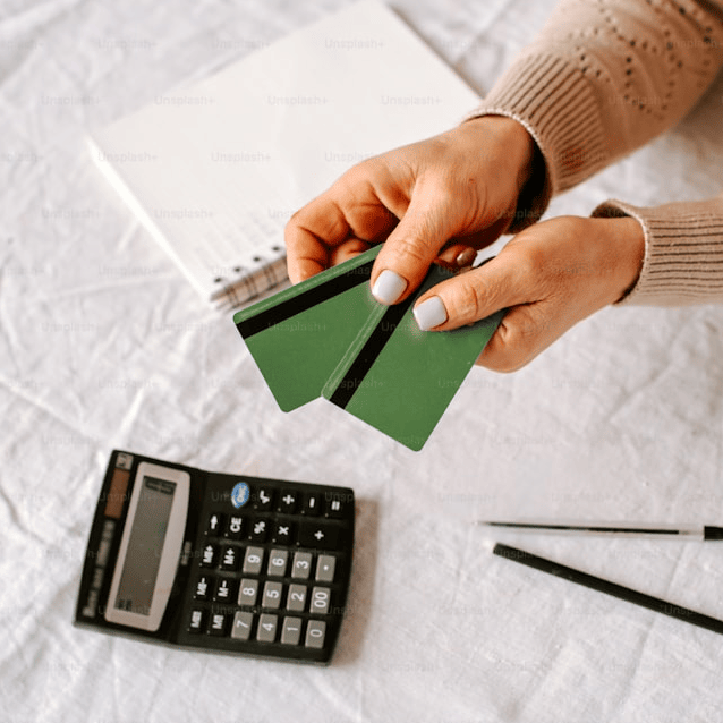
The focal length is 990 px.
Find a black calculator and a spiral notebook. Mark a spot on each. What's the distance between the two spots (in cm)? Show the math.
Black calculator: at (218, 561), depth ≈ 47.0 cm
Spiral notebook: at (273, 142), depth ≈ 58.9 cm
Gap in the image plane ≈ 22.7 cm
Depth gap = 58.9 - 47.0 = 11.9 cm
Distance = √(gap in the image plane² + depth gap²) = √(22.7² + 11.9²) = 25.6 cm
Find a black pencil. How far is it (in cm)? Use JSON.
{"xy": [651, 602], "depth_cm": 47.3}
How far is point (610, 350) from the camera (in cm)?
53.6
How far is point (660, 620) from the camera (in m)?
0.473
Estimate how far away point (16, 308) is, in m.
0.538
